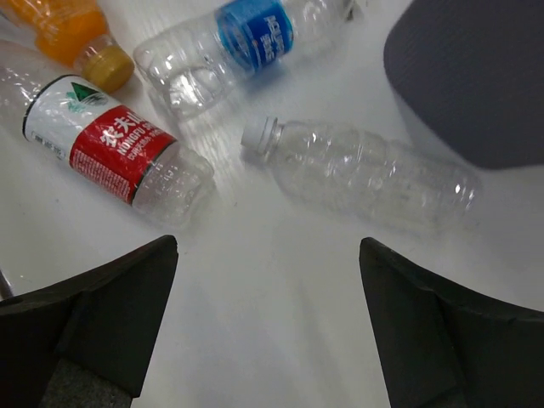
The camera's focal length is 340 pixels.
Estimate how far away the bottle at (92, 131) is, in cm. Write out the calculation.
Actual size ≈ 5.9 cm
Edge pixels: (71, 167), (113, 98)
Apparent size = sqrt((113 - 71)^2 + (167 - 98)^2) = 81 px
Depth = focal length * actual size / apparent size = 340 * 5.9 / 81 = 24.8 cm
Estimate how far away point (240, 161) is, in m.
0.307
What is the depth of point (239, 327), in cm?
29.6
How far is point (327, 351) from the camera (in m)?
0.308
